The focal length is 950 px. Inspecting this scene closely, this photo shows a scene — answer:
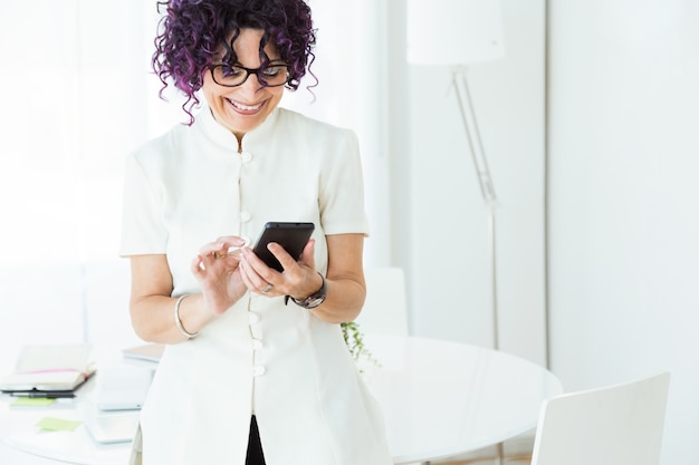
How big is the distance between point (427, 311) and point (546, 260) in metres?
0.58

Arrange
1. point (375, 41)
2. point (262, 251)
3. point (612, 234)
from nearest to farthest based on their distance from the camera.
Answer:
point (262, 251) → point (612, 234) → point (375, 41)

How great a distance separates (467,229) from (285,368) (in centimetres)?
272

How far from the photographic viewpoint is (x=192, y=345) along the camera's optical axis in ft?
4.91

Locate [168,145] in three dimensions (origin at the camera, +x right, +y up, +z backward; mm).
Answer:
(-296, 142, -1540)

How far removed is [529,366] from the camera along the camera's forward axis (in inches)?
98.9

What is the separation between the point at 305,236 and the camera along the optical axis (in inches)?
54.8

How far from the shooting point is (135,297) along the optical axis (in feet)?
5.02

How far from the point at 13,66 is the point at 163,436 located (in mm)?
2663

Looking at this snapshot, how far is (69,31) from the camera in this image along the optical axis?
3.77 meters

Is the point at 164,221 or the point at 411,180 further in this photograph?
the point at 411,180

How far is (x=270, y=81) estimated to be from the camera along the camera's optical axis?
58.0 inches

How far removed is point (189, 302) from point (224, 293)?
0.07m

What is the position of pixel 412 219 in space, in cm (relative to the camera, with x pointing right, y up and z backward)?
(27, 6, -412)

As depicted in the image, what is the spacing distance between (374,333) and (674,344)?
3.00 ft

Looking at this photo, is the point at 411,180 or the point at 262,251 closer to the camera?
the point at 262,251

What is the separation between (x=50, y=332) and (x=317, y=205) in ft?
8.63

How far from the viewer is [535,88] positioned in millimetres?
4070

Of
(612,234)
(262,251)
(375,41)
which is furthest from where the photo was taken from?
(375,41)

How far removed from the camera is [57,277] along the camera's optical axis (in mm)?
3832

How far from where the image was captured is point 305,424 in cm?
147

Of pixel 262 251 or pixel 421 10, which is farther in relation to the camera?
pixel 421 10

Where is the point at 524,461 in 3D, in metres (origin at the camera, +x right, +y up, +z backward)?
(0.70, -0.91, -3.77)
